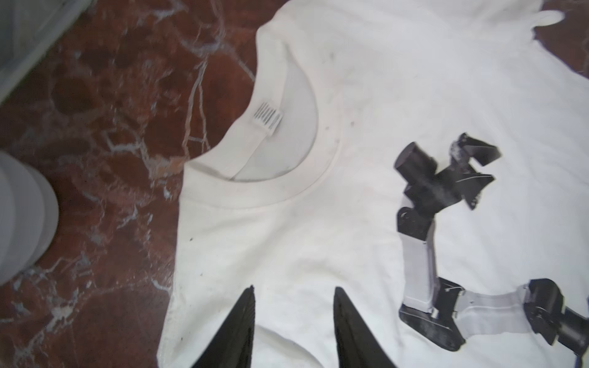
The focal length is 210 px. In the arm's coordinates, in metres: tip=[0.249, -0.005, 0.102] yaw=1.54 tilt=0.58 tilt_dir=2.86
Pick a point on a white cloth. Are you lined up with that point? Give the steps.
White cloth: pixel (420, 70)
Going straight down, the gripper lands at: (274, 252)
Error right in the picture ≈ 0.161 m
Error up in the picture ≈ 0.178 m
Picture right, in the arm's axes = (cos(yaw), sin(yaw)) = (cos(1.54), sin(1.54)) = (0.031, 1.000)
Picture up, in the arm's axes = (-sin(yaw), cos(yaw)) = (-1.000, 0.031)
Move = error right × picture right + error up × picture up = 0.161 × (0.031, 1.000) + 0.178 × (-1.000, 0.031) = (-0.173, 0.167) m
Goal = tip + move = (0.249, -0.005) + (-0.173, 0.167) = (0.076, 0.162) m
Length of the move = √((-0.173)² + 0.167²) = 0.240 m
Lined up (within 0.02 m)? 0.240 ≥ 0.02, so no
